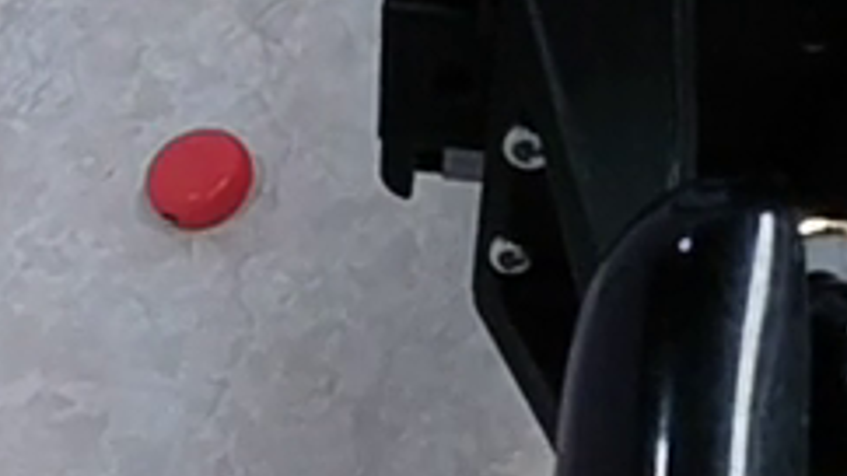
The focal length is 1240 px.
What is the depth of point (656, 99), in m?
0.14
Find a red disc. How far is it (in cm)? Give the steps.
Pixel: (201, 173)
Edges: (163, 216), (237, 141)
Size in pixels = √((237 − 163)² + (216 − 141)²) = 105 px
Actual size ≈ 4.6 cm
Distance = focal length × actual size ÷ size in pixels = 1240 × 4.6 ÷ 105 = 54.3 cm
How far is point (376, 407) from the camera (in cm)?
44.6
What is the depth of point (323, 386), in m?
0.46
